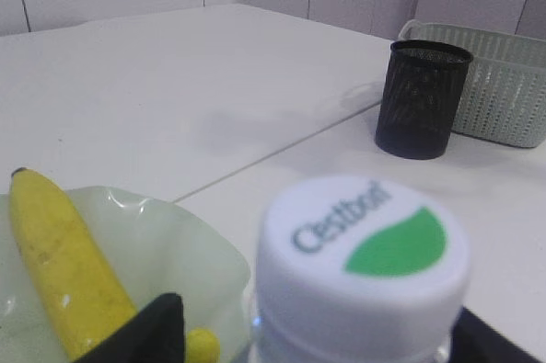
Suppose a sheet of paper hides the photo's right half. Would most of the banana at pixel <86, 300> be hidden? -> no
Would the banana have to move leftward in the picture to reach its centre? -> no
To slip past the plate at pixel <159, 248> without contact, should the gripper travel along the left or right part of the frame? -> right
